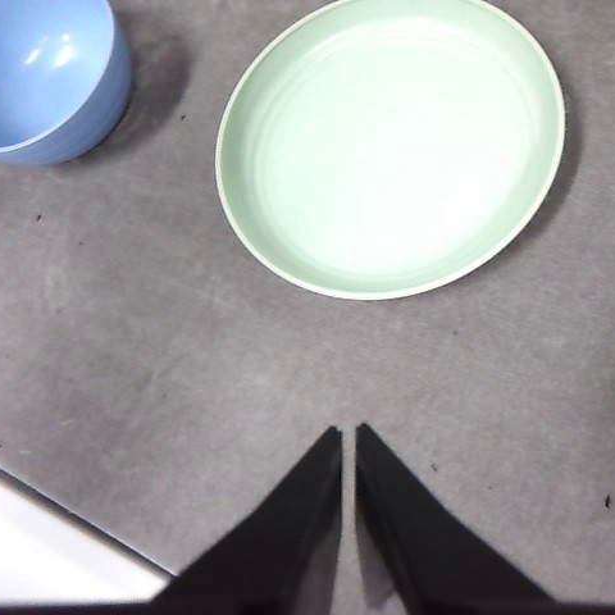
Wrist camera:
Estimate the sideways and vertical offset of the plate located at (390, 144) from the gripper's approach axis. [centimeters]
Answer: It's 2.7 cm right and 3.6 cm up.
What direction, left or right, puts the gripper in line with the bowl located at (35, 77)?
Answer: My answer: left.
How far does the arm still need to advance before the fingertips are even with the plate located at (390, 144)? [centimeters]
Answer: Around 26.7 cm forward.
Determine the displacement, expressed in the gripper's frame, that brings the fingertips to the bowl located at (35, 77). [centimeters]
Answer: The gripper should go 23.1 cm left, 7.4 cm up and 36.1 cm forward.
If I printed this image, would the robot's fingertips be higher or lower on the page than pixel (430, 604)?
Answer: The robot's fingertips are higher in the image.
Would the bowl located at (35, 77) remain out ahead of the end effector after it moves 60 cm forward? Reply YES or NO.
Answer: NO
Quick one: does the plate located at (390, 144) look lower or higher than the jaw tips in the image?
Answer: The plate located at (390, 144) is higher in the image.
